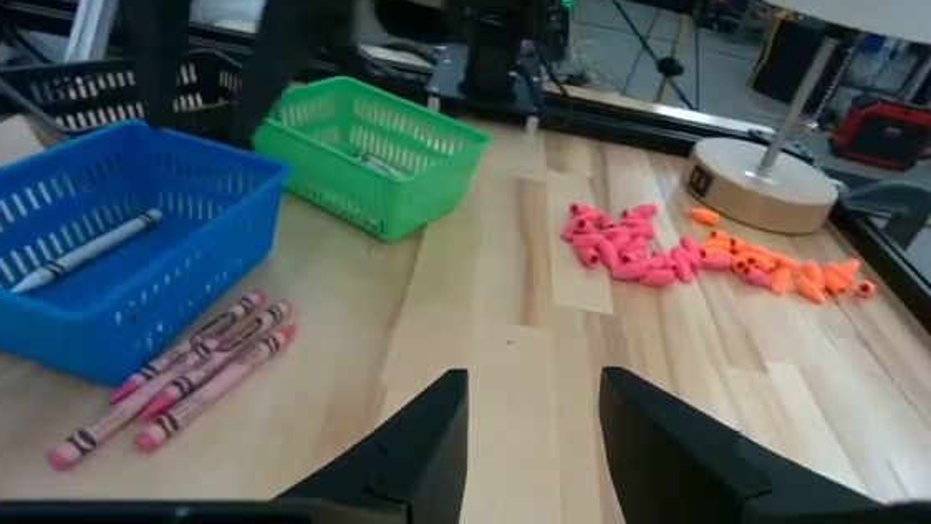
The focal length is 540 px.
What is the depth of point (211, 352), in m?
0.26
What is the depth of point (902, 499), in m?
0.27
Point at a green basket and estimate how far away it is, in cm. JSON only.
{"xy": [366, 181], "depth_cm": 34.1}
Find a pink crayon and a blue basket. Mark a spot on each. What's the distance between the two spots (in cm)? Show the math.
Pink crayon: at (168, 425), depth ≈ 22.8 cm
Blue basket: at (93, 322), depth ≈ 20.4 cm
Gap across the image ≈ 4.7 cm
Depth gap = 22.8 - 20.4 = 2.4 cm
Total distance = sqrt(gap across the image^2 + depth gap^2) = sqrt(4.7^2 + 2.4^2) = 5.3 cm
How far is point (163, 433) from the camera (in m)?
0.23
